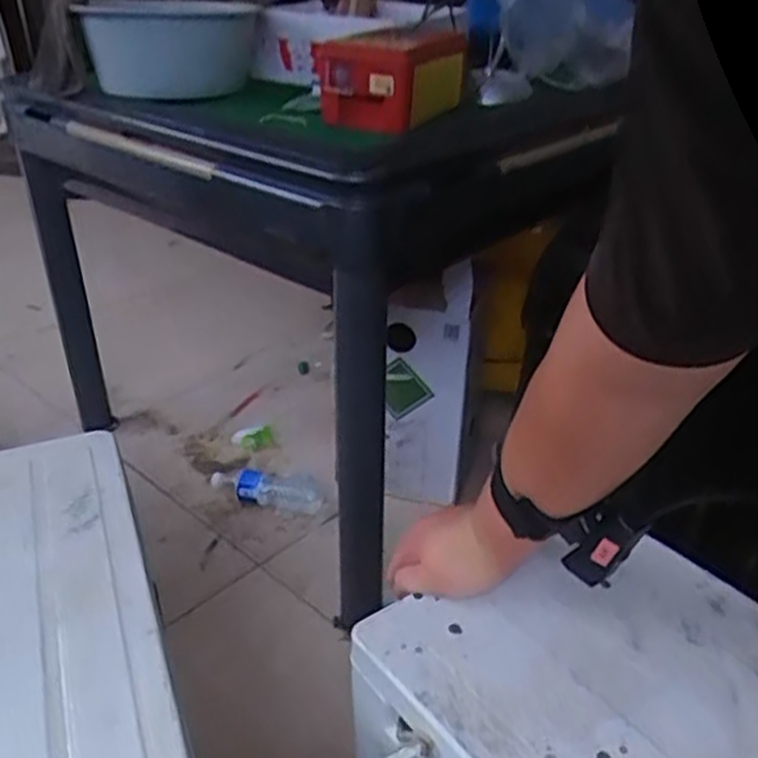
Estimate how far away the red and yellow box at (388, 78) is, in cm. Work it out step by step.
Edge pixels: (314, 68), (466, 68)
Actual size ~ 21.5 cm
Apparent size = 466 - 314 = 152 px
Focal length ~ 800 px
Distance from the camera = focal length * actual size / apparent size = 800 * 21.5 / 152 = 113.2 cm
